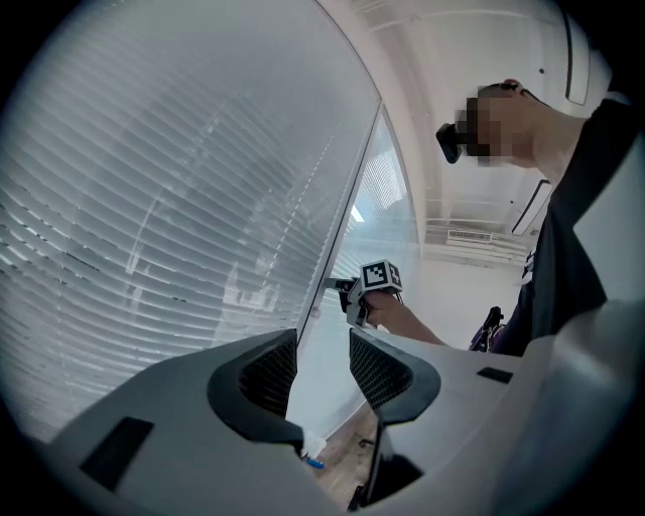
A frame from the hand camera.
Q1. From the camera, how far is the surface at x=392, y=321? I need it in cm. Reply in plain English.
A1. Estimated at 29.9 cm.

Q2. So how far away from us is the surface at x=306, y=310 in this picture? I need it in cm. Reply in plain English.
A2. I'd estimate 43.2 cm.

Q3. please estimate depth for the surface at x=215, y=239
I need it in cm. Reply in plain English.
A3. It's roughly 25.1 cm from the lens.

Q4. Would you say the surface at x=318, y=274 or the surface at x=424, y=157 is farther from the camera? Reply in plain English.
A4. The farther one is the surface at x=424, y=157.

